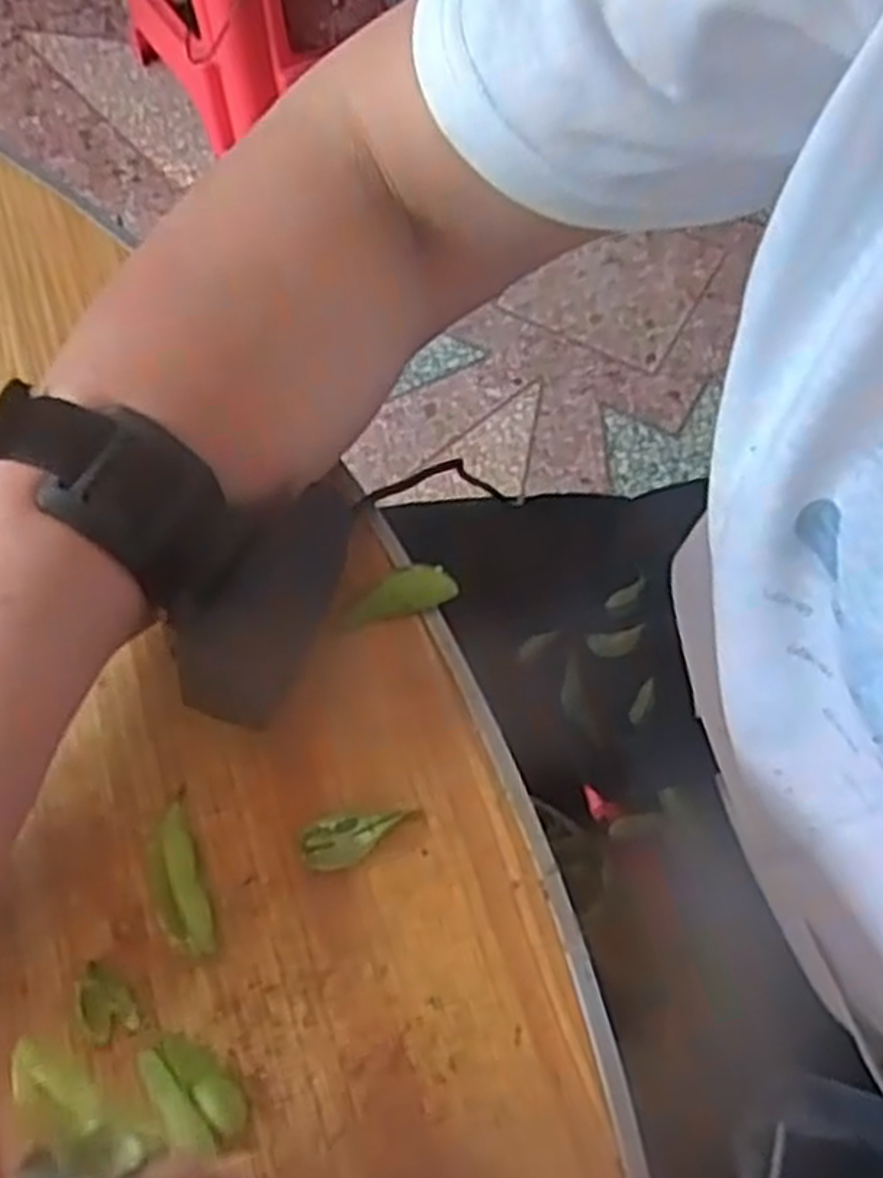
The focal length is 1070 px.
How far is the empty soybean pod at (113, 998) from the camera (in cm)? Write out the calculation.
Endpoints: (94, 960), (124, 1033)
Physical span ≈ 2.1 cm
Span in pixels = √((124 - 94)² + (1033 - 960)²) = 79 px
Depth = focal length × physical span / span in pixels = 1070 × 2.1 / 79 = 28.4 cm
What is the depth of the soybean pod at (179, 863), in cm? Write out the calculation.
Endpoints: (168, 804), (210, 956)
Physical span ≈ 4.4 cm
Span in pixels = √((210 - 168)² + (956 - 804)²) = 158 px
Depth = focal length × physical span / span in pixels = 1070 × 4.4 / 158 = 29.8 cm
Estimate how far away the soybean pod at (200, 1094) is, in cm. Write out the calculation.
Endpoints: (162, 1033), (216, 1155)
Physical span ≈ 3.4 cm
Span in pixels = √((216 - 162)² + (1155 - 1033)²) = 133 px
Depth = focal length × physical span / span in pixels = 1070 × 3.4 / 133 = 27.4 cm
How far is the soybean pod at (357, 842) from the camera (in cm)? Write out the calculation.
Endpoints: (303, 831), (414, 815)
Physical span ≈ 3.2 cm
Span in pixels = √((414 - 303)² + (831 - 815)²) = 112 px
Depth = focal length × physical span / span in pixels = 1070 × 3.2 / 112 = 30.6 cm
